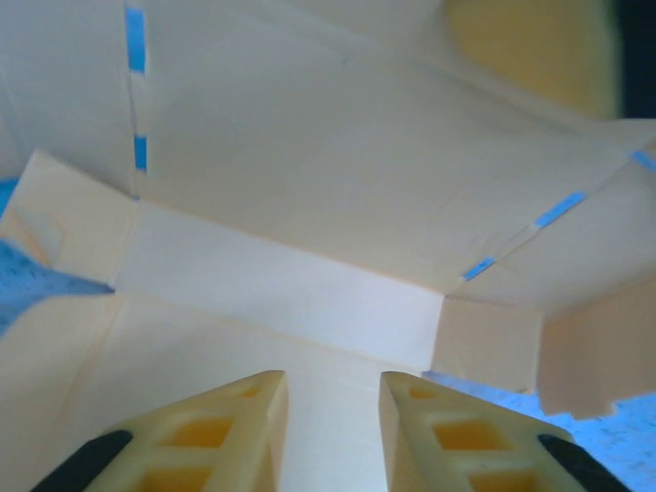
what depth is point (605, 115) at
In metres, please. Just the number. 0.077
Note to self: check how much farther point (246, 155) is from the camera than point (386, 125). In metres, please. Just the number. 0.020
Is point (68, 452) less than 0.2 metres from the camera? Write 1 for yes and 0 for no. 1
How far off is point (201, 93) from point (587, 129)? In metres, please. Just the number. 0.112
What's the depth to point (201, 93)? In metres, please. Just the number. 0.121
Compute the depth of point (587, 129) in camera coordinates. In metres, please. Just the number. 0.110
